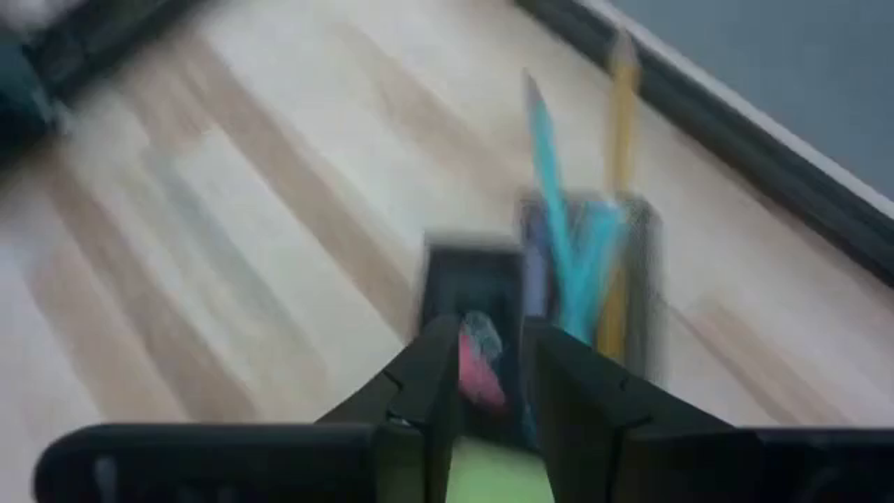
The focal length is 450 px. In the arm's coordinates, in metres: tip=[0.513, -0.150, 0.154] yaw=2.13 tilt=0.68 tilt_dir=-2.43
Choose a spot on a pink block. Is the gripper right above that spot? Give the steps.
Pink block: at (479, 366)
Where the gripper would land: (500, 370)
Offset right in the picture ~ -0.011 m
Offset up in the picture ~ 0.002 m
Picture right, in the arm's axes = (cos(yaw), sin(yaw)) = (cos(2.13), sin(2.13)) = (-0.531, 0.848)
Picture up, in the arm's axes = (-sin(yaw), cos(yaw)) = (-0.848, -0.531)
Move = offset right * picture right + offset up * picture up = -0.011 * (-0.531, 0.848) + 0.002 * (-0.848, -0.531) = (0.004, -0.010) m
Goal = tip + move = (0.513, -0.150) + (0.004, -0.010) = (0.517, -0.160) m
Distance to move = sqrt(0.004**2 + (-0.010)**2) = 0.011 m
Lined up (within 0.02 m)? 0.011 < 0.02, so yes
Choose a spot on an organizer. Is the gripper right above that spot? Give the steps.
Organizer: at (454, 273)
Where the gripper would land: (500, 370)
Offset right in the picture ~ -0.026 m
Offset up in the picture ~ 0.060 m
Picture right, in the arm's axes = (cos(yaw), sin(yaw)) = (cos(2.13), sin(2.13)) = (-0.531, 0.848)
Picture up, in the arm's axes = (-sin(yaw), cos(yaw)) = (-0.848, -0.531)
Move = offset right * picture right + offset up * picture up = -0.026 * (-0.531, 0.848) + 0.060 * (-0.848, -0.531) = (-0.037, -0.054) m
Goal = tip + move = (0.513, -0.150) + (-0.037, -0.054) = (0.476, -0.204) m
Distance to move = sqrt((-0.037)**2 + (-0.054)**2) = 0.065 m
Lined up (within 0.02 m)? 0.065 >= 0.02, so no
